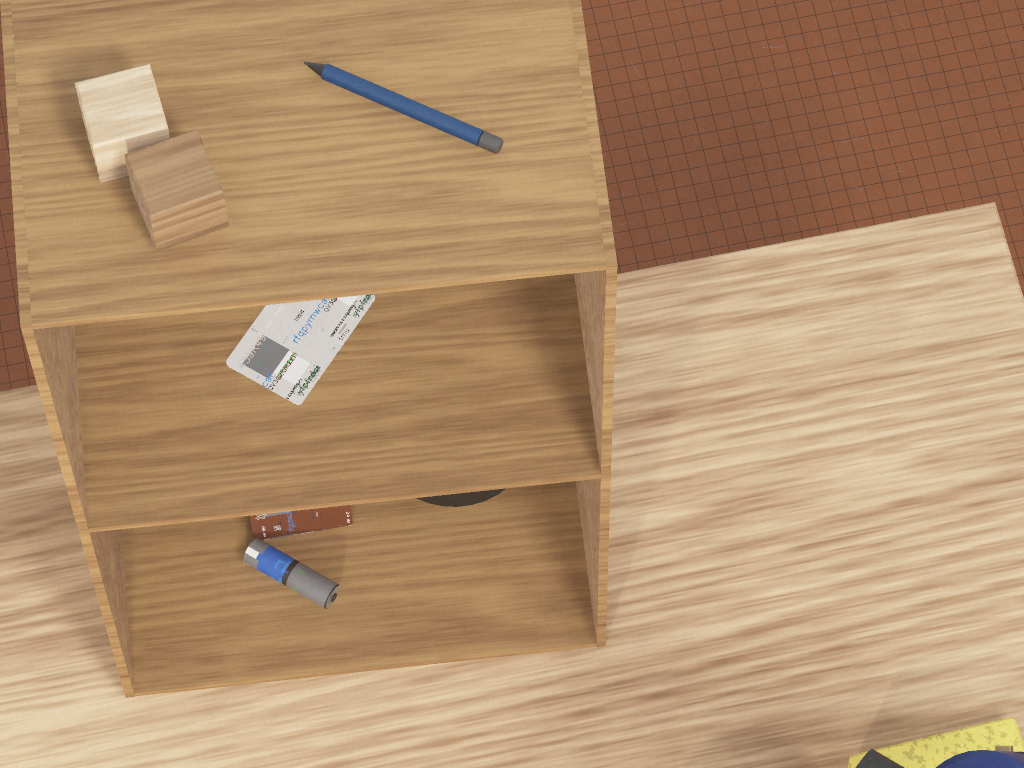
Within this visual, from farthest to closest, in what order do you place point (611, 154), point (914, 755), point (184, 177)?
1. point (611, 154)
2. point (914, 755)
3. point (184, 177)

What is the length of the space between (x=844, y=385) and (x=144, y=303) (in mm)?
716

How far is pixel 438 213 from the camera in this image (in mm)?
2046

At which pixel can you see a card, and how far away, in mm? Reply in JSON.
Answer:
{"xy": [297, 343], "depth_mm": 2314}

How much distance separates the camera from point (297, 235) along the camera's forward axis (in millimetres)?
2041

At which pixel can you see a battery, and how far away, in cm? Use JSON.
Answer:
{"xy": [291, 573], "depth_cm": 252.3}

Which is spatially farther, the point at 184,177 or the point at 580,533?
the point at 580,533

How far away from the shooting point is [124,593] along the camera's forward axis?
8.260 feet

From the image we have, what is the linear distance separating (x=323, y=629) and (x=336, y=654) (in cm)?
2.0

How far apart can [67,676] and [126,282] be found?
554 millimetres

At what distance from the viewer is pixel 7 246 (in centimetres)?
348.3

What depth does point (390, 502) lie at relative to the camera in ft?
8.412

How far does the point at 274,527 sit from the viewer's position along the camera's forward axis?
8.323 feet

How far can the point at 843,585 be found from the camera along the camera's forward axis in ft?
8.337

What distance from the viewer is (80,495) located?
7.318 ft

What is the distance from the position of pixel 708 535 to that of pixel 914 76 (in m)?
1.090

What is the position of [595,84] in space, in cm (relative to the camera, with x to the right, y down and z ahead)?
(7.7, -27.6, 354.9)

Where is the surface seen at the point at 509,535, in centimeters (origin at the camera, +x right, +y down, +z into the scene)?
(-0.2, 10.1, 255.3)

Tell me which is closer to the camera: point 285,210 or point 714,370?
point 285,210
